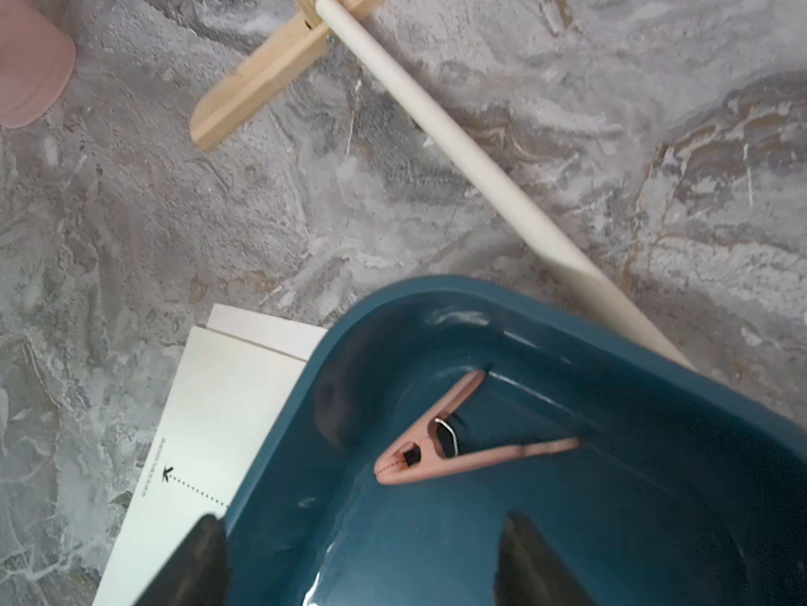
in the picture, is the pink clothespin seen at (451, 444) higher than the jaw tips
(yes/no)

yes

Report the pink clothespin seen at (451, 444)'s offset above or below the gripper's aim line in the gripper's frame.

6.9cm down

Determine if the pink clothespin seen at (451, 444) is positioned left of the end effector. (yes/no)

no

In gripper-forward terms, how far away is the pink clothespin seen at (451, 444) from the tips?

9.1cm

